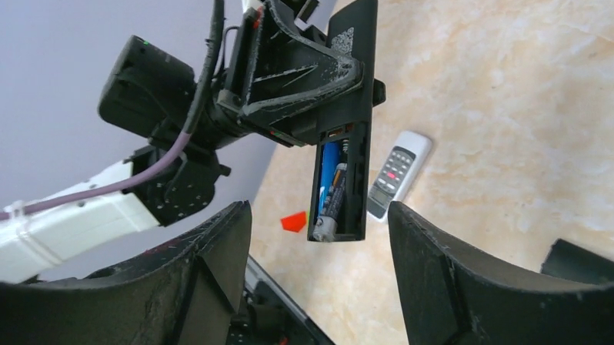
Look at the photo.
The remote sideways from the fingers: how far (cm)? No need to be exact.
right: 12 centimetres
How much more forward travel do the fingers need to be level with the remote (cm)? No need to be exact.
approx. 23 centimetres
